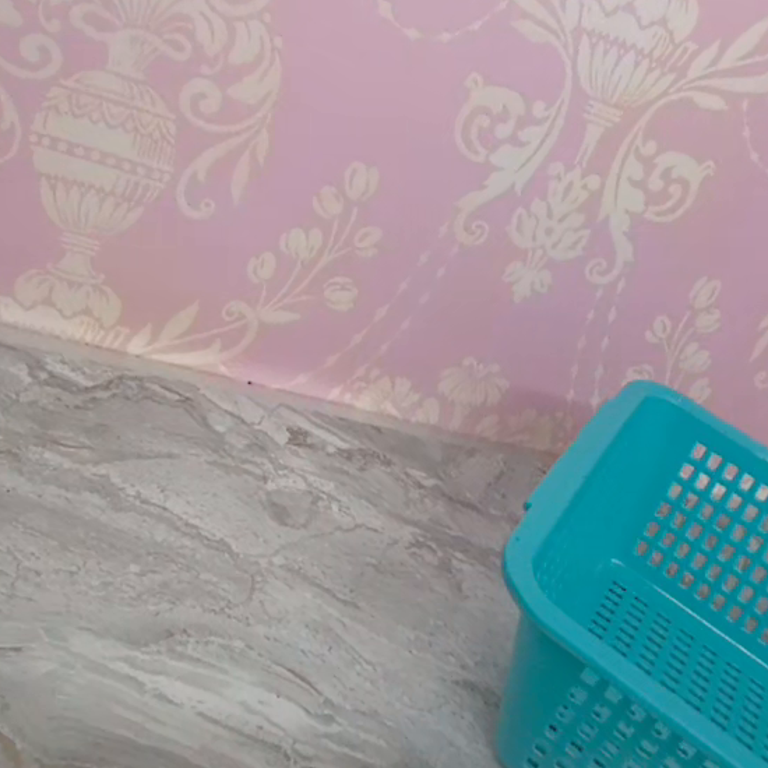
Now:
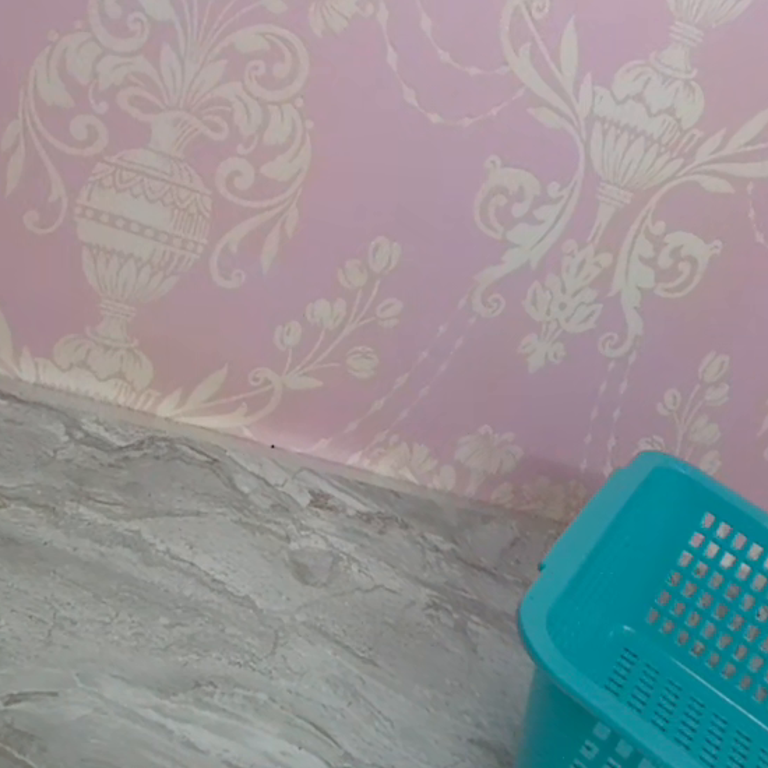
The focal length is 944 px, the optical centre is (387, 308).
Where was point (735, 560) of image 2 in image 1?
[725, 491]
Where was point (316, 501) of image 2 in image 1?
[294, 439]
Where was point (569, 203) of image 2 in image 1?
[555, 122]
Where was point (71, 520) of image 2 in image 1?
[35, 465]
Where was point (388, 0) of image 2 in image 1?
out of view
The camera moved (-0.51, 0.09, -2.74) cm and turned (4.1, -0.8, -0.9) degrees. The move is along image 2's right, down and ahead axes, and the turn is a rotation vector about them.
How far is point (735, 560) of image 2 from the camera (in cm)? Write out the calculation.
In image 1: (725, 491)
Lens distortion: small, but non-square pixels can throw off triangulation
Depth ≈ 58.3 cm
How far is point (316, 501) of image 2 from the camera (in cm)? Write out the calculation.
In image 1: (294, 439)
Lens distortion: small, but non-square pixels can throw off triangulation
Depth ≈ 59.7 cm
